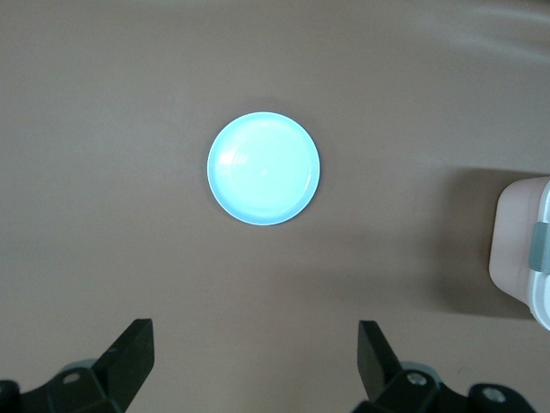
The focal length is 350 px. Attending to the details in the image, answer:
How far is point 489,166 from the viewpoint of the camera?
0.594 metres

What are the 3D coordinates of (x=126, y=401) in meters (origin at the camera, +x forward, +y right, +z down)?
(0.126, -0.054, 0.071)

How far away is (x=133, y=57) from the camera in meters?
0.581

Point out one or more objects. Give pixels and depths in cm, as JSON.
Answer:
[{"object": "blue plate", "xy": [264, 169], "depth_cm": 58.7}]

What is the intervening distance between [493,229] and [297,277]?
34.6 centimetres

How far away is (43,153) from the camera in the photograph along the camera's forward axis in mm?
590

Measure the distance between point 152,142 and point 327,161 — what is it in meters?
0.297

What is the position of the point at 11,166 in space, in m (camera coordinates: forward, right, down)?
(0.591, -0.450, -0.068)

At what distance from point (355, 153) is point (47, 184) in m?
0.530

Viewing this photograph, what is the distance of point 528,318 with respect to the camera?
0.611m

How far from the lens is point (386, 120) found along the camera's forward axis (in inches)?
23.20

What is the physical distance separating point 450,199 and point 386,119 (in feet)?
0.585

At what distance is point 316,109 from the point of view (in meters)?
0.587

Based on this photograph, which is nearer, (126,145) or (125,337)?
(125,337)

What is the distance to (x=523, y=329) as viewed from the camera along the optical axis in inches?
24.08

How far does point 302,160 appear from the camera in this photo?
0.585 meters

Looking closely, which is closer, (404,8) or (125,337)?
(125,337)
